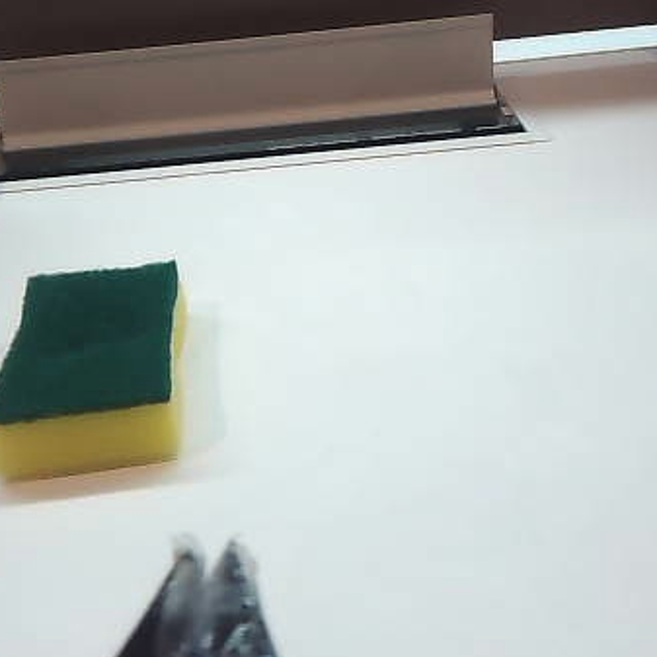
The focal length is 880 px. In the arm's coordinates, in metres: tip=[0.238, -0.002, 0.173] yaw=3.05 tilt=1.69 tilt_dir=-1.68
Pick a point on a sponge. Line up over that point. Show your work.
Sponge: pixel (84, 398)
Where the gripper would land: below the image
Gap right in the image ≈ -0.085 m
Gap up in the image ≈ 0.200 m
Image right, in the arm's axes = (cos(yaw), sin(yaw)) = (cos(3.05), sin(3.05)) = (-0.996, 0.091)
Image up, in the arm's axes = (-sin(yaw), cos(yaw)) = (-0.091, -0.996)
Move = gap right × image right + gap up × image up = -0.085 × (-0.996, 0.091) + 0.200 × (-0.091, -0.996) = (0.066, -0.207) m
New position = tip + move = (0.238, -0.002) + (0.066, -0.207) = (0.304, -0.209) m
Length of the move = √(0.066² + (-0.207)²) = 0.217 m
Lined up already (within 0.02 m)? 0.217 ≥ 0.02, so no
